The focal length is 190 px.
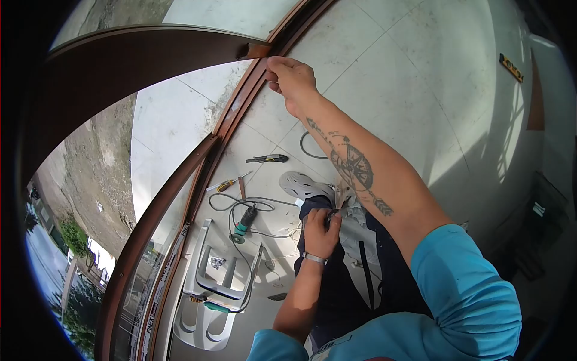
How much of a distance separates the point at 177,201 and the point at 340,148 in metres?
1.115

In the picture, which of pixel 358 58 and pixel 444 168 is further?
pixel 444 168

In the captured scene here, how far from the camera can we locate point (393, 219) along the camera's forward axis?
0.684 ft

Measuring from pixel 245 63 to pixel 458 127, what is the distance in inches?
36.60

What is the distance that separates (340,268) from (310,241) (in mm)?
253

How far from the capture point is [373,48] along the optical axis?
18.87 inches

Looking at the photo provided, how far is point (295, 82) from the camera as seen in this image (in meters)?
0.256

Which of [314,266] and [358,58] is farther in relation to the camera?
[358,58]

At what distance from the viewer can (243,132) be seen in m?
0.684

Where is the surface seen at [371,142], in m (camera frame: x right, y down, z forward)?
(0.084, -0.045, 0.223)

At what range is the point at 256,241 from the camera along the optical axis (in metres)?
1.146

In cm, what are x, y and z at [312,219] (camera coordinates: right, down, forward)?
(1.5, 9.4, 40.5)

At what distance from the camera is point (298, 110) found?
27.3cm

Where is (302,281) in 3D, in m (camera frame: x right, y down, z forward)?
(-0.006, 0.216, 0.342)

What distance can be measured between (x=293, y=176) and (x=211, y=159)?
36.6cm

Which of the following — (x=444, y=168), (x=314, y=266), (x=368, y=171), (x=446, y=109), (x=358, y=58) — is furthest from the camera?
(x=444, y=168)

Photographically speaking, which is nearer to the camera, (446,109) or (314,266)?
(314,266)

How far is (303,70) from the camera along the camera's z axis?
262 mm

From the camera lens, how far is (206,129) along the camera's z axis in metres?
0.669

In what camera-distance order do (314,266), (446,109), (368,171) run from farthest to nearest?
(446,109)
(314,266)
(368,171)

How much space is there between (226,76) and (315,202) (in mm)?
571

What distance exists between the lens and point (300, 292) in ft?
1.082

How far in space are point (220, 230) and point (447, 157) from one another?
55.34 inches
